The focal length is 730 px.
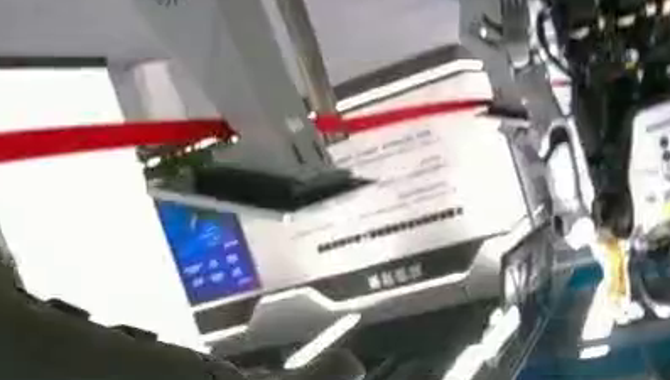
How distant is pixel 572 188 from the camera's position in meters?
2.065

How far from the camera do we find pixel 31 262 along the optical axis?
324.9cm

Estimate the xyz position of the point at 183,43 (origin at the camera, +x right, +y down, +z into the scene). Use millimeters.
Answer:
(-303, -300, 1574)

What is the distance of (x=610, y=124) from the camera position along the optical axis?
6.912ft

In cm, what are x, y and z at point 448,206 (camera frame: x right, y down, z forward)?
(123.1, 18.2, 777.6)

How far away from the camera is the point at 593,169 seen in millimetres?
2149

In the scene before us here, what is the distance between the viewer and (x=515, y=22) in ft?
6.977

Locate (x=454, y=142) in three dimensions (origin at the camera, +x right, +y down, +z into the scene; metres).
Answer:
(1.279, -0.498, 7.637)

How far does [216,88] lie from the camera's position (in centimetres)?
155.8

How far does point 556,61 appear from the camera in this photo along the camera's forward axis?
7.076 ft

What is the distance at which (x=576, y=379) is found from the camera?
4.459 metres

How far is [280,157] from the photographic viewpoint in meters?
1.538
